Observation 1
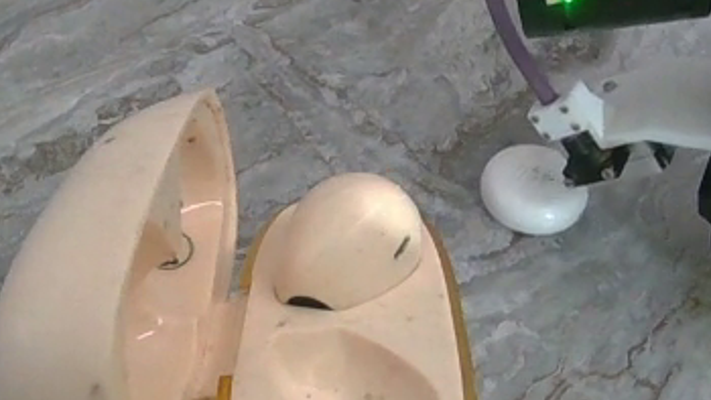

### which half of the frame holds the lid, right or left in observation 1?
left

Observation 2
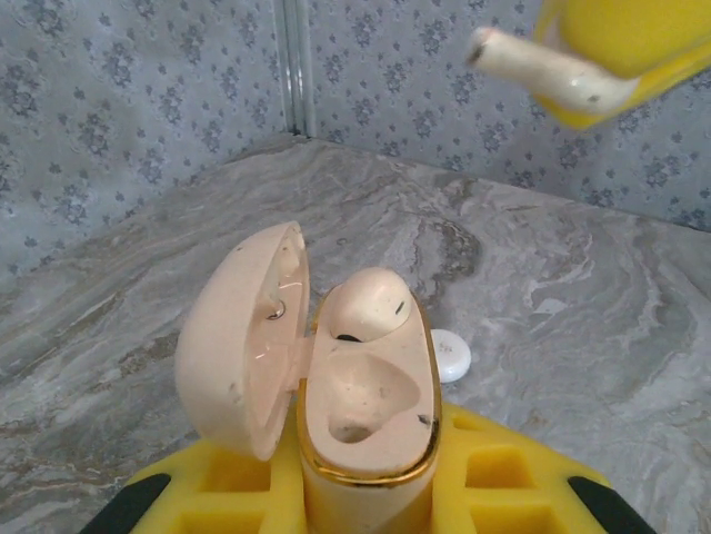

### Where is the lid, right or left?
left

